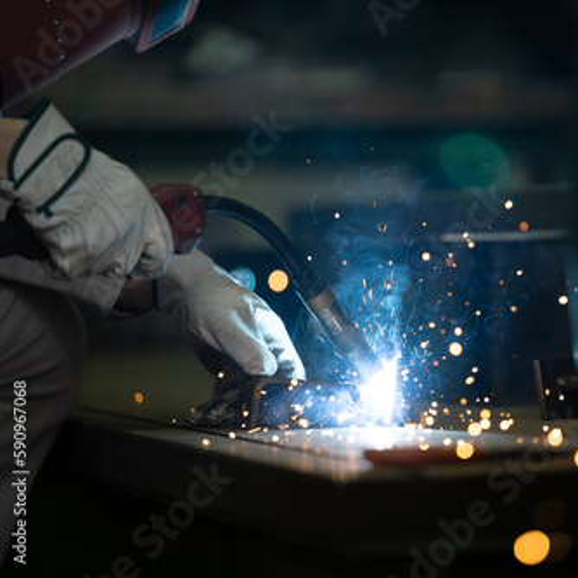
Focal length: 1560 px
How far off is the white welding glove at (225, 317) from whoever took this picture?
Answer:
1.53 m
